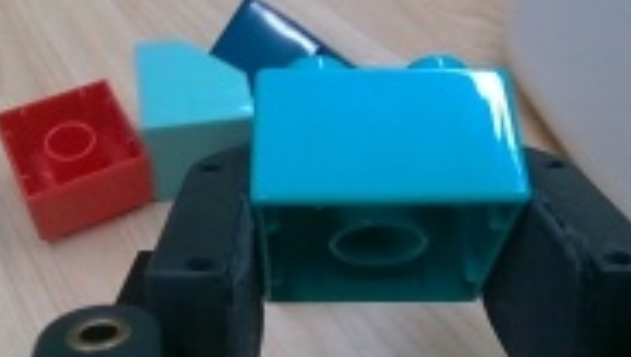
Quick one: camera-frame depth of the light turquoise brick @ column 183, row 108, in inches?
7.5 inches
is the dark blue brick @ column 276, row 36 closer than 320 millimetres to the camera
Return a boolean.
true
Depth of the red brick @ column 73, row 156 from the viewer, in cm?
18.9 centimetres
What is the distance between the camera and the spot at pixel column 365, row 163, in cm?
8.8 centimetres
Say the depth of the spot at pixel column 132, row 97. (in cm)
23.2 centimetres
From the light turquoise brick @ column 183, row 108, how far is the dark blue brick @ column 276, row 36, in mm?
39 millimetres
